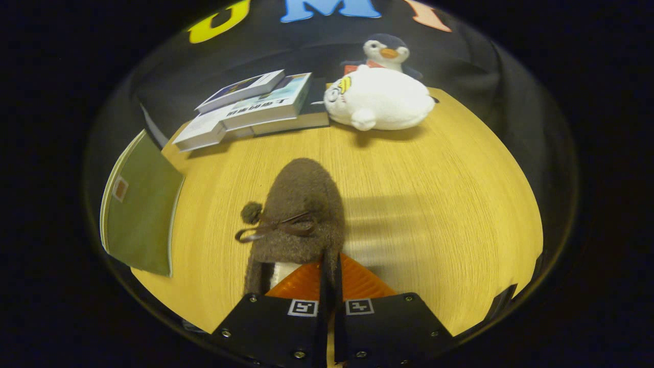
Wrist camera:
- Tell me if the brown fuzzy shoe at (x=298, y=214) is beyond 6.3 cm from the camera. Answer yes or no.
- Yes.
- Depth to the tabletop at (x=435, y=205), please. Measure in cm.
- Maybe 18.7 cm.
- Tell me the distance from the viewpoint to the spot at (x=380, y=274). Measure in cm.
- I'd say 15.0 cm.
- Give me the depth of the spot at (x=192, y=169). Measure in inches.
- Somewhere near 11.0 in.
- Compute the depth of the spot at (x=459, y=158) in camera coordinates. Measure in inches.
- I'd estimate 9.0 in.
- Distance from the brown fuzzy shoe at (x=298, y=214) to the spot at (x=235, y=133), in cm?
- I'd say 27.5 cm.
